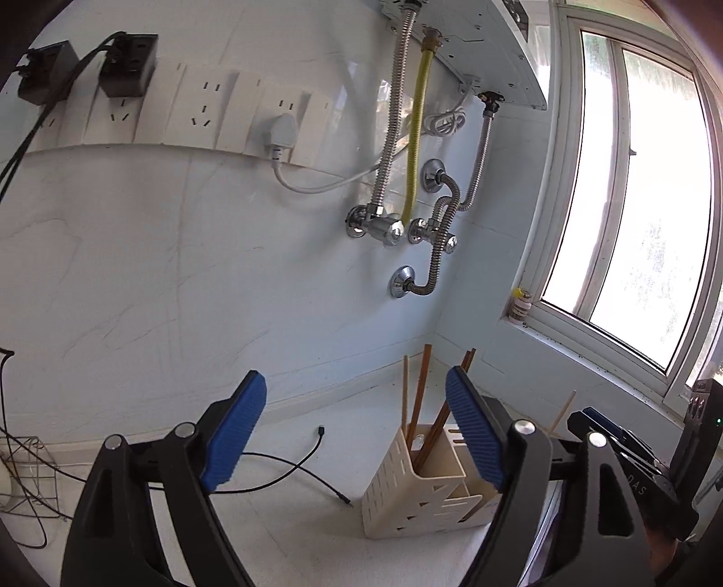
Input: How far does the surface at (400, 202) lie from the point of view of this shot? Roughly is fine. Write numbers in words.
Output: forty-three centimetres
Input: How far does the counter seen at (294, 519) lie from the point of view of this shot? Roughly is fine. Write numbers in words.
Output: twenty-eight centimetres
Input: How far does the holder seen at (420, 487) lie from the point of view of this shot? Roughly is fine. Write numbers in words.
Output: twenty-two centimetres
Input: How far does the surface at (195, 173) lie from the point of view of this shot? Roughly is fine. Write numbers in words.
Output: twenty-two centimetres
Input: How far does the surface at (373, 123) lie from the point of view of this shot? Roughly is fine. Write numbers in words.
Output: thirty-two centimetres
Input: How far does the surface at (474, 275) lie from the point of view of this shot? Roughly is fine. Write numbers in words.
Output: sixty-three centimetres
